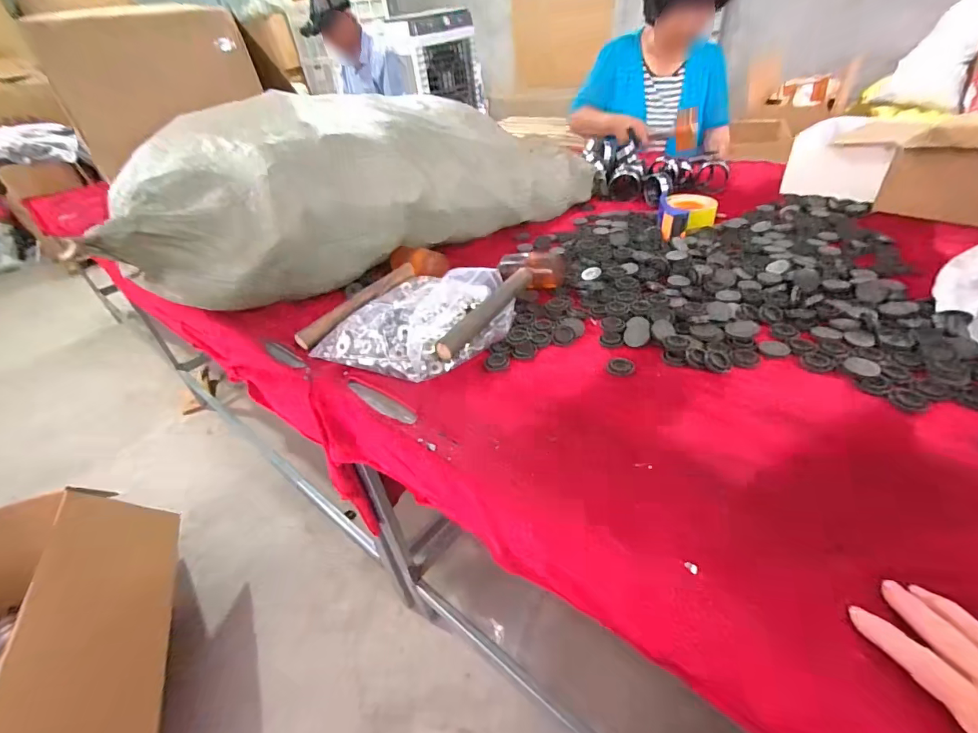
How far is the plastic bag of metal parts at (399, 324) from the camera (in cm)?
62.3
